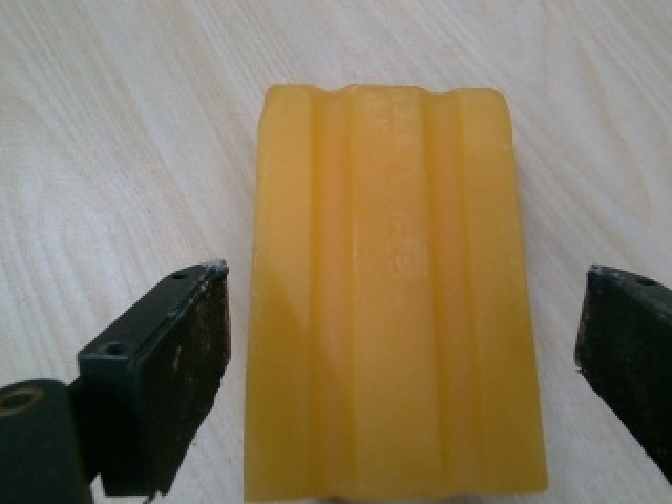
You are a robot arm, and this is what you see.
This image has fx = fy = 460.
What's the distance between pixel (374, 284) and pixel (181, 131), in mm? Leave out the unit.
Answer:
90
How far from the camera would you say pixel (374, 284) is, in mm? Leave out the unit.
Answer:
116
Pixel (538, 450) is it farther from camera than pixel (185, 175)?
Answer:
No.
